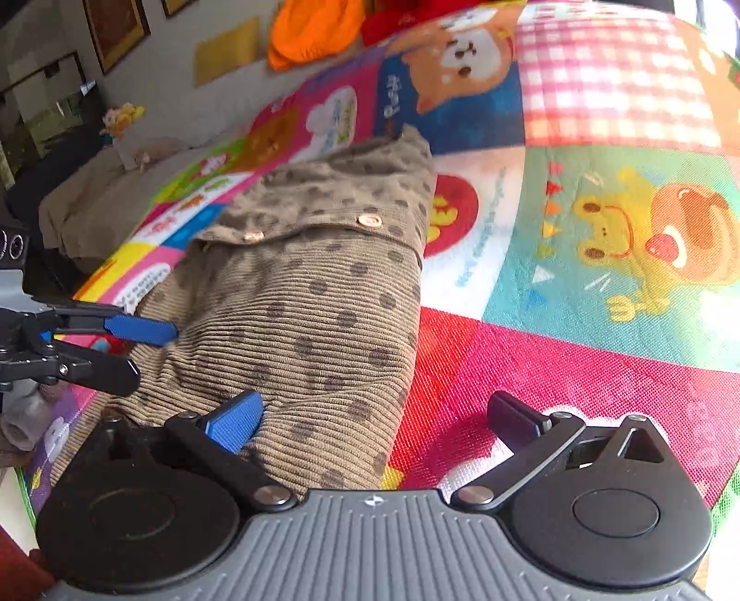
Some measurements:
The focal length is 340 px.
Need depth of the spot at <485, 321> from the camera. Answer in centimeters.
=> Around 19.3 centimeters
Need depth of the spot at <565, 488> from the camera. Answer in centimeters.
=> Around 5.3 centimeters
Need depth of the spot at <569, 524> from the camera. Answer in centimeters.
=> Around 4.3 centimeters
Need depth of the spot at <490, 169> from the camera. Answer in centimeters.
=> Around 27.4 centimeters
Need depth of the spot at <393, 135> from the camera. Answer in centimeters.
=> Around 36.2 centimeters
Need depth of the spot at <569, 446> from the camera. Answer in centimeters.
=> Around 7.1 centimeters
